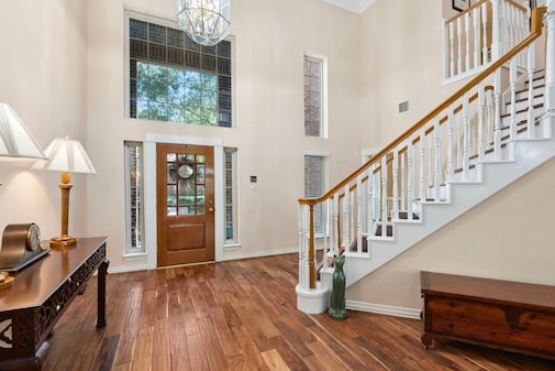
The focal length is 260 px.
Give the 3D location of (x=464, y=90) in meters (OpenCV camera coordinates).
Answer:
(1.62, -0.81, 2.12)

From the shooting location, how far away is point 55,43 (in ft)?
9.52

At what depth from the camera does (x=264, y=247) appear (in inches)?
186

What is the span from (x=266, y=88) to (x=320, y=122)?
4.24 feet

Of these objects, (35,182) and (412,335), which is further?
(35,182)

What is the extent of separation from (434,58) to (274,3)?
296cm

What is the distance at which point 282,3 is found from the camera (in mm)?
4868

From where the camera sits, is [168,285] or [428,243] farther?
[168,285]

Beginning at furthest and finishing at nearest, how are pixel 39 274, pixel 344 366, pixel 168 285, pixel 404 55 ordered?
pixel 404 55
pixel 168 285
pixel 344 366
pixel 39 274

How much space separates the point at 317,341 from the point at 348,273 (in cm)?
71

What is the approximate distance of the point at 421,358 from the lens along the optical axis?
1.77m

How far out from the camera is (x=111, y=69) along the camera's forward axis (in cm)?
399

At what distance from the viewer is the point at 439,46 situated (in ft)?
12.7

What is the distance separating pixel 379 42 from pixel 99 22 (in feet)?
15.1

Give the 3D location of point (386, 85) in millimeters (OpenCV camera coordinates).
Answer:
(2103, -1906, 4849)

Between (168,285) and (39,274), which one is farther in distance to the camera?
(168,285)

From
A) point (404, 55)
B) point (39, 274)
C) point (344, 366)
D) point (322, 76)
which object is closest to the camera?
point (39, 274)

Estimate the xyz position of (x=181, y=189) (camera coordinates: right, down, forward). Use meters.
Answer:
(-1.46, 0.07, 4.34)

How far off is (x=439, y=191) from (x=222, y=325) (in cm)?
226

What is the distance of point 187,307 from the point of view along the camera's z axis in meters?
2.80

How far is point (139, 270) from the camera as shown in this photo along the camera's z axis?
4081 mm

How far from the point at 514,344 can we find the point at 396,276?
2.97ft

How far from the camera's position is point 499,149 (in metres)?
2.01
